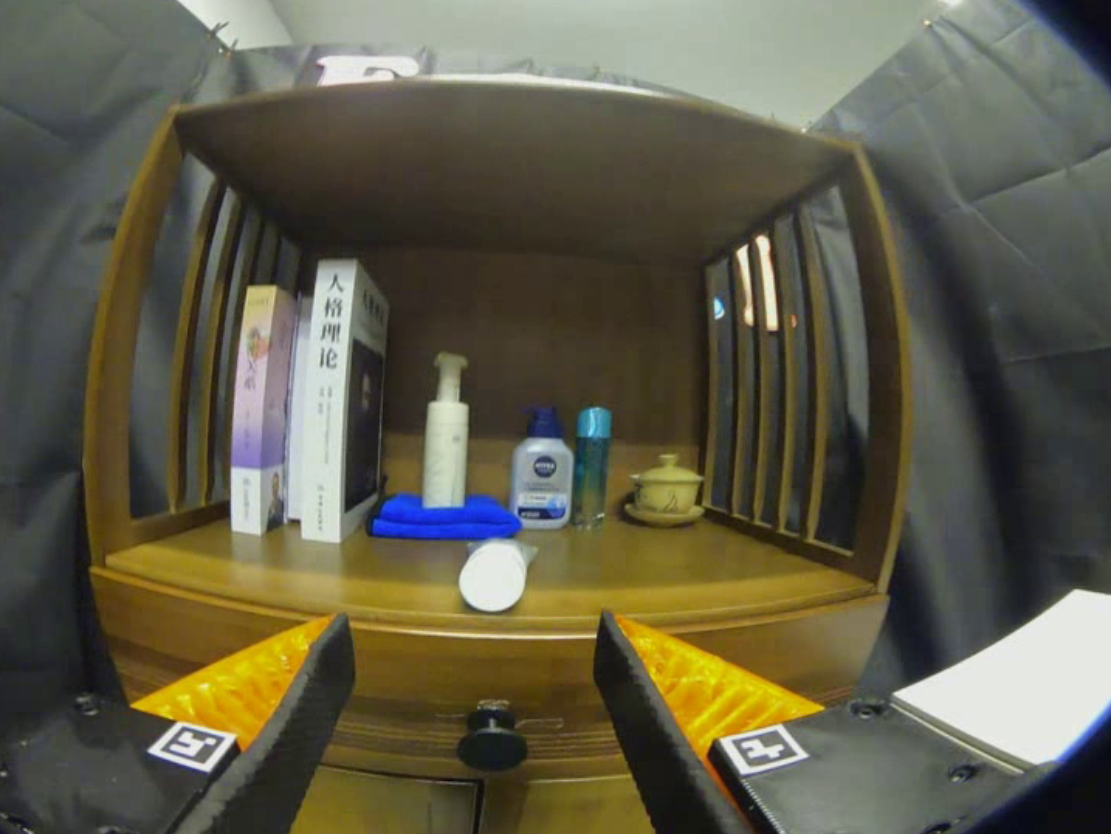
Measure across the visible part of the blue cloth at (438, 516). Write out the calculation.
True size: about 12.6 cm
Edges: (377, 515), (516, 518)
Size in pixels = sqrt((516 - 377)^2 + (518 - 515)^2) = 139 px
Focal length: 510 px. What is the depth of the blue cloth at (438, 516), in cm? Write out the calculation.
Depth = focal length * true size / size in pixels = 510 * 12.6 / 139 = 46.2 cm
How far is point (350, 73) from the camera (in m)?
1.002
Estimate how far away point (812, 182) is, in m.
0.331
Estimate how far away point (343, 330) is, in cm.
40.0
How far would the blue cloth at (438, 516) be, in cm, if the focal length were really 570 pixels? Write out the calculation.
Depth = focal length * true size / size in pixels = 570 * 12.6 / 139 = 51.7 cm
